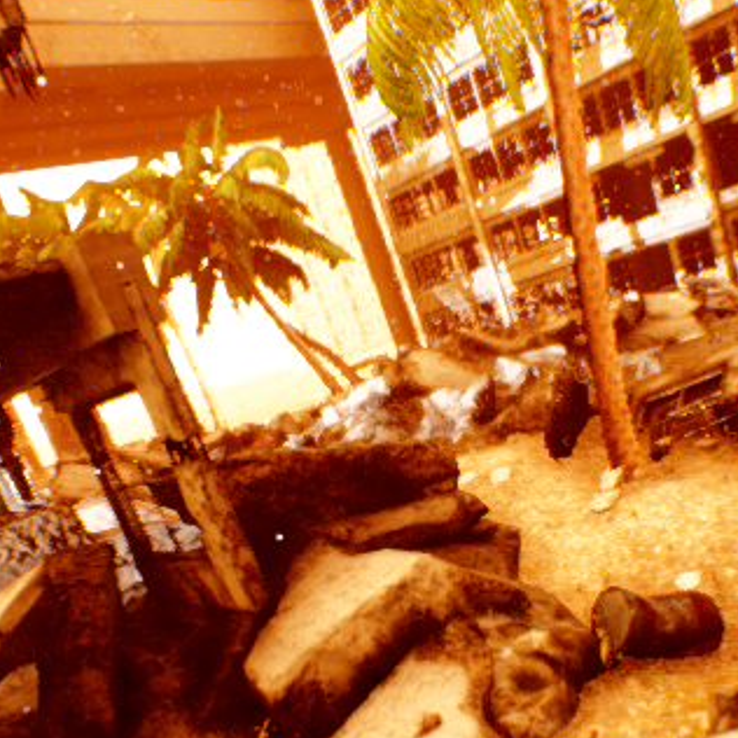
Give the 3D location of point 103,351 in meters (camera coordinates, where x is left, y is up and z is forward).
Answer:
(2.12, 0.08, 6.24)

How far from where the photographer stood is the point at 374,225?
169ft

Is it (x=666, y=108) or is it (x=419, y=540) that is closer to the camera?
(x=419, y=540)

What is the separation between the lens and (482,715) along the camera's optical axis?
4618mm

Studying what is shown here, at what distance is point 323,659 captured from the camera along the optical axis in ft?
17.6

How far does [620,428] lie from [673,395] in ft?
6.84

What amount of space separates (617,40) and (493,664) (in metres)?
28.4

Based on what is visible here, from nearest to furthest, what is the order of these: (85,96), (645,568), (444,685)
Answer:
(444,685) → (645,568) → (85,96)

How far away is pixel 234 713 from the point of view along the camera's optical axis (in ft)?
19.5

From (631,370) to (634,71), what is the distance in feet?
55.7

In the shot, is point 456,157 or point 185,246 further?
point 456,157

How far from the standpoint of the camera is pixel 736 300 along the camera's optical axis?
20798 millimetres

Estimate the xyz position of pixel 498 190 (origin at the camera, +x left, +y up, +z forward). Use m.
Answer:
(-5.67, 7.35, 33.78)

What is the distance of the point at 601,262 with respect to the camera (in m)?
8.54

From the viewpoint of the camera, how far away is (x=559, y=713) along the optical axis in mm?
4726

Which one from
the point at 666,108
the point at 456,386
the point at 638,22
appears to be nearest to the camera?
the point at 638,22

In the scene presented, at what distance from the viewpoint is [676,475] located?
9557mm

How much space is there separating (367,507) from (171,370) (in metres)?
3.06

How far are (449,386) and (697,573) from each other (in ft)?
33.4

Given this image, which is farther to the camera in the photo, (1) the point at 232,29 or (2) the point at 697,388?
(1) the point at 232,29

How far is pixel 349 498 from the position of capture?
25.9ft

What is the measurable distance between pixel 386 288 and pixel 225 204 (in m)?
22.6

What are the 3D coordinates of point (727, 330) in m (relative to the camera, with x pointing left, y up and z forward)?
(-8.75, 0.82, 18.20)
